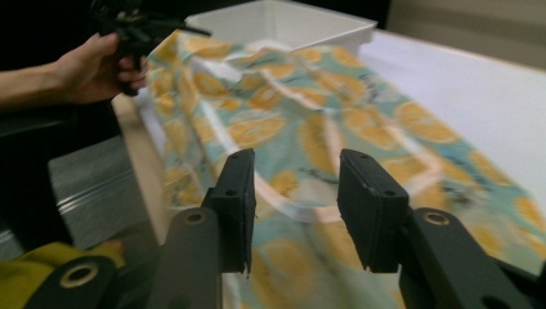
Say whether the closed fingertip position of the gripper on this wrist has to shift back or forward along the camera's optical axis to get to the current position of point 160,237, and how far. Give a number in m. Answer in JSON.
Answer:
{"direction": "forward", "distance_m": 0.153}

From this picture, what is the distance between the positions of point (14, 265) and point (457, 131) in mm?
524

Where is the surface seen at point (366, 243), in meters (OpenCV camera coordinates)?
(0.027, 0.025, 0.079)

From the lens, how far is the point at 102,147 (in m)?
1.684

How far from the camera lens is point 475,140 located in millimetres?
299

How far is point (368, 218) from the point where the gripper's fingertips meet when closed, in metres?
0.040

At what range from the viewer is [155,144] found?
382mm

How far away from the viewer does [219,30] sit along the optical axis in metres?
0.557

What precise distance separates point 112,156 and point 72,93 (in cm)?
141.2

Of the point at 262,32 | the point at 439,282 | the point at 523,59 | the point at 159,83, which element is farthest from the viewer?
the point at 523,59

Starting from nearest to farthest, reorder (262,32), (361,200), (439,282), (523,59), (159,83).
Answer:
(439,282)
(361,200)
(159,83)
(262,32)
(523,59)

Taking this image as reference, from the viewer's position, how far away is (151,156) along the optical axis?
0.363m

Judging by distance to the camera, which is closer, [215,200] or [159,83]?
[215,200]

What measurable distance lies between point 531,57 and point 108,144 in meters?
2.194

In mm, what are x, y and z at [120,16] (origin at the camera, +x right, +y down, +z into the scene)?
(-199, -183, 364)

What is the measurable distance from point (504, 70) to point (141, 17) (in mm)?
524

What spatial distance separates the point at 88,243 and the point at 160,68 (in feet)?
3.928

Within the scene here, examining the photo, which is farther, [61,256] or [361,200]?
[61,256]

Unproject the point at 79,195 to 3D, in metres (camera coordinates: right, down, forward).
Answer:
(-0.969, 0.201, 1.394)

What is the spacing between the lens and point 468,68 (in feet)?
1.392

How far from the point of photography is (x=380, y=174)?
8.4cm

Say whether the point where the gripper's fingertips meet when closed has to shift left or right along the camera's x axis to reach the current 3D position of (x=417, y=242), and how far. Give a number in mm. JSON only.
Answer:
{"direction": "right", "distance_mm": 24}

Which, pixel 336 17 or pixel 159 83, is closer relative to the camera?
pixel 159 83

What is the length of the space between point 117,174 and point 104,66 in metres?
1.288

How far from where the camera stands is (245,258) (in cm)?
7.7

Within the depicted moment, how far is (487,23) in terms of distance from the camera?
124.6 centimetres

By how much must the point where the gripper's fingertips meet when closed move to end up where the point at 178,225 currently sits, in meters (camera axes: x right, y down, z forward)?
(-0.030, 0.008, -0.050)
